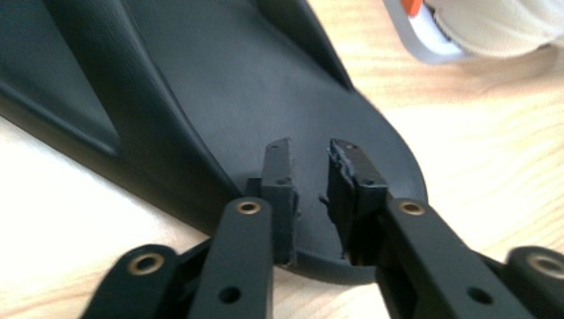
Tell me if pixel (434,238) is farther away than pixel (112,253).
A. Yes
B. No

B

please estimate depth for pixel (75,287)
A. 21.7 cm
B. 10.7 cm

B

What's the depth of pixel (446,23) in this frame?
A. 19.8 cm
B. 5.9 cm
C. 36.3 cm
D. 10.8 cm

A

